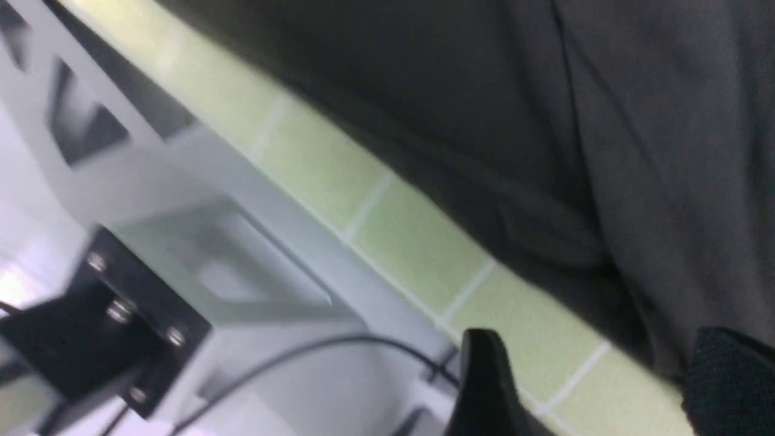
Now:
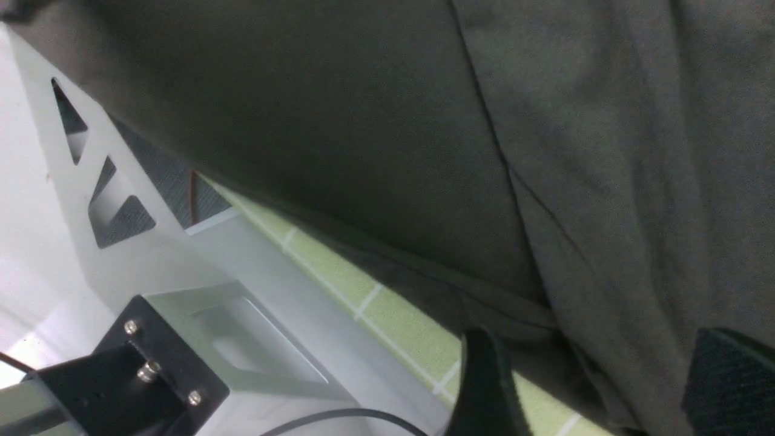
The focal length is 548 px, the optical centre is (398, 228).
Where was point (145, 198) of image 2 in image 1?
[113, 107]
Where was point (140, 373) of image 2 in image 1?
[113, 313]
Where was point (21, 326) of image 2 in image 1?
[2, 257]
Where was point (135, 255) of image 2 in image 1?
[112, 173]
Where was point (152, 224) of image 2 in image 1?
[126, 135]
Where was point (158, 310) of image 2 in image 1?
[126, 244]
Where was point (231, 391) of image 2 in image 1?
[216, 329]
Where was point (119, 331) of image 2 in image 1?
[87, 268]
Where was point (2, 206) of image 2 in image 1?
out of view
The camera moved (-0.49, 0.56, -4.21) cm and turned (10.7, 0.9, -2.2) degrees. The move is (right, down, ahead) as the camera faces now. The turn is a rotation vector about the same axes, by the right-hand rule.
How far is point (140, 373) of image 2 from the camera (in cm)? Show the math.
Same point in image 1: (113, 313)
Lens distortion: small
Corrected for the turn = (113, 313) rotated by (-10.7, -0.9, 2.2) degrees = (83, 411)
Parallax in x = 83 − 140 = -57 px
Pixels from centre = 83 − 398 = -315 px
Depth = (focal length × move right − pixels from centre × move ahead) / parallax = (548 × (-0.49) − (-315) × (-4.21)) / (-57) = (-268.52 − 1326.15) / (-57) = -1594.67 / (-57) = 28.0 cm
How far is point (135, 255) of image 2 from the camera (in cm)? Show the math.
Same point in image 1: (112, 173)
Lens distortion: small
Corrected for the turn = (112, 173) rotated by (-10.7, -0.9, 2.2) degrees = (102, 264)
Parallax in x = 102 − 135 = -33 px
Pixels from centre = 102 − 398 = -296 px
Depth = (focal length × move right − pixels from centre × move ahead) / parallax = (548 × (-0.49) − (-296) × (-4.21)) / (-33) = (-268.52 − 1246.16) / (-33) = -1514.68 / (-33) = 45.9 cm
